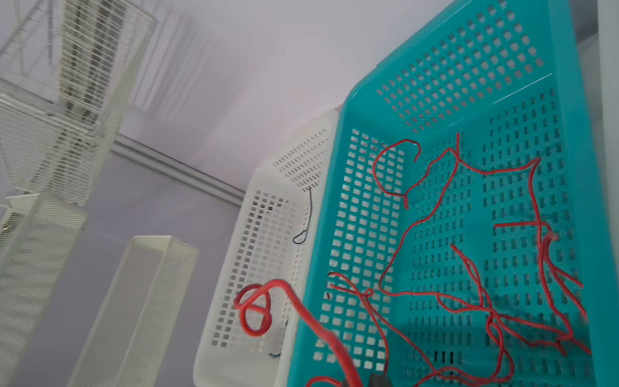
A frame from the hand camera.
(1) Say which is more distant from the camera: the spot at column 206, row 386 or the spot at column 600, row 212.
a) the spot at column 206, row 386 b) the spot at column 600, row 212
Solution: a) the spot at column 206, row 386
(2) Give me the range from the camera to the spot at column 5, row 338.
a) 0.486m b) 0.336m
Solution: a) 0.486m
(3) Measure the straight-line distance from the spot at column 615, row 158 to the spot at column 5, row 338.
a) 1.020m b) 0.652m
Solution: b) 0.652m
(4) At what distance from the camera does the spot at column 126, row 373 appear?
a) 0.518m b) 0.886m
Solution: a) 0.518m
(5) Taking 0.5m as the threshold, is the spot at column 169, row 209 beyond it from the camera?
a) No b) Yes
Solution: b) Yes
